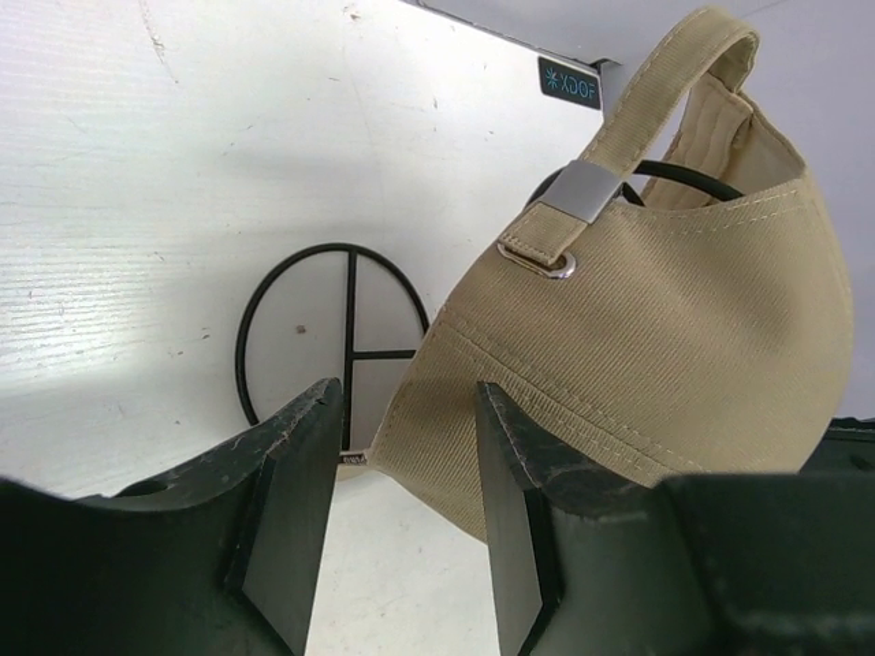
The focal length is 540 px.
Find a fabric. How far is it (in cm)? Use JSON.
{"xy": [691, 349], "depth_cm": 14.5}
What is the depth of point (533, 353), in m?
0.152
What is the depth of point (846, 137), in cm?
46.8
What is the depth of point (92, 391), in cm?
24.3
